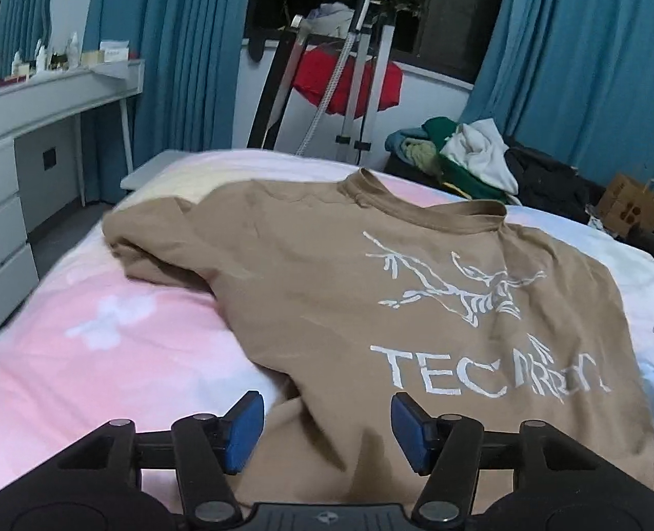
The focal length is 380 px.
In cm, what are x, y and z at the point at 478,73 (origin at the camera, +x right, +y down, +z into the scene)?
(67.0, -87.7, 145.4)

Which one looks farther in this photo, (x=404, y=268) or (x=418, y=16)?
(x=418, y=16)

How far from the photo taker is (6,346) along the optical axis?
0.206 meters

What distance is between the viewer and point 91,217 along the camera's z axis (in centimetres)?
162.2

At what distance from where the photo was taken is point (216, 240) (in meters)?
0.331

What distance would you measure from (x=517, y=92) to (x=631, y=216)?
818 mm

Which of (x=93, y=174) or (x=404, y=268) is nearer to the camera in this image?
(x=404, y=268)

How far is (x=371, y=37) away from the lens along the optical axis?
1.093m

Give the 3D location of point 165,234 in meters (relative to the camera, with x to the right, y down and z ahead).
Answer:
(-0.134, -0.028, 0.297)

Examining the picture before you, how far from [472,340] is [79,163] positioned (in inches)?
78.75

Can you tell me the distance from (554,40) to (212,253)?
1.842 meters

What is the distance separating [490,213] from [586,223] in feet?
3.198

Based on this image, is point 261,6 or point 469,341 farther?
point 261,6

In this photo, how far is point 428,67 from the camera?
1.543 meters

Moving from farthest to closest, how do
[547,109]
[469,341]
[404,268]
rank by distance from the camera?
[547,109]
[404,268]
[469,341]

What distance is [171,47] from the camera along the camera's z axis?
1442 mm

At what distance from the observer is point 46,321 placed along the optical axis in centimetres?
23.2

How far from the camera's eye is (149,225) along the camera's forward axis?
306 mm

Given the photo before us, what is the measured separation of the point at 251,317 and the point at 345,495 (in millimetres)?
137

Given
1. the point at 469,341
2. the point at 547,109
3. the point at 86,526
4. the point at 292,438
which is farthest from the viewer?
the point at 547,109

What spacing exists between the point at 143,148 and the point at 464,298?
5.787 feet

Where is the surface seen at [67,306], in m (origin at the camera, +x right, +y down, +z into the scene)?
(-0.205, 0.027, 0.249)

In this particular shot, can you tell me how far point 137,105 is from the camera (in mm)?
1558
